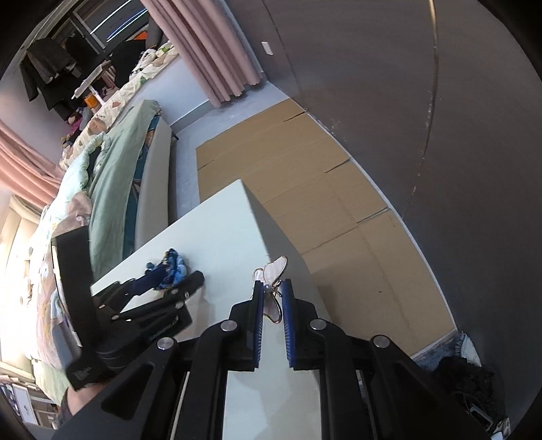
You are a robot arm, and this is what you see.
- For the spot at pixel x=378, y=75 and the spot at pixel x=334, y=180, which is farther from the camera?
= spot at pixel x=334, y=180
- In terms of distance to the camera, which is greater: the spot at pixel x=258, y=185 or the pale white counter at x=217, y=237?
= spot at pixel x=258, y=185
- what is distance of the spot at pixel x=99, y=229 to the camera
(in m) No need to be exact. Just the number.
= 0.45
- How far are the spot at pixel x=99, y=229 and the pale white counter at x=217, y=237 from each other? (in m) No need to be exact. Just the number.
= 0.49
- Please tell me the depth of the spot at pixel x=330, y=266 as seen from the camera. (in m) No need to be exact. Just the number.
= 0.61
